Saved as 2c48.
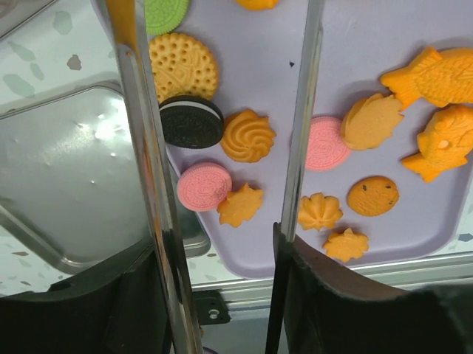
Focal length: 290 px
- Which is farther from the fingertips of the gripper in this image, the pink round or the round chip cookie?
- The round chip cookie
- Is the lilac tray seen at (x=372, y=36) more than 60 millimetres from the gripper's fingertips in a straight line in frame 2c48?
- Yes
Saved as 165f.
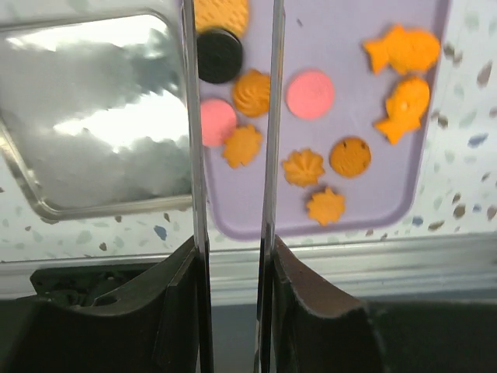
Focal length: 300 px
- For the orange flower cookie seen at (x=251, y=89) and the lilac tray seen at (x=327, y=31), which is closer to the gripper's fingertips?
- The orange flower cookie
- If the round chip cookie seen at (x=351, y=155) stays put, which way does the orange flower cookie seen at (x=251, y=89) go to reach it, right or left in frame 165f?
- Right
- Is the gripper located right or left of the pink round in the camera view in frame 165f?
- Left
